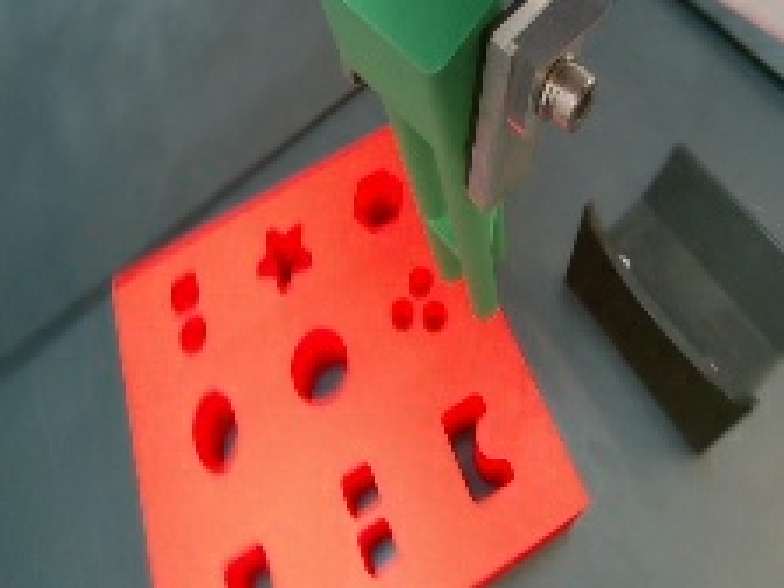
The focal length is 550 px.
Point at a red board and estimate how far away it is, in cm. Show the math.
Pixel: (288, 400)
Edges: (146, 519), (507, 325)
Apparent size = sqrt((507 - 146)**2 + (519 - 325)**2) = 410 px
True size ~ 22.8 cm
Distance from the camera = focal length * true size / apparent size = 550 * 22.8 / 410 = 30.6 cm
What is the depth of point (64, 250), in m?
0.417
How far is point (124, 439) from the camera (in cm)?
38.5
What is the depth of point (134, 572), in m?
0.350
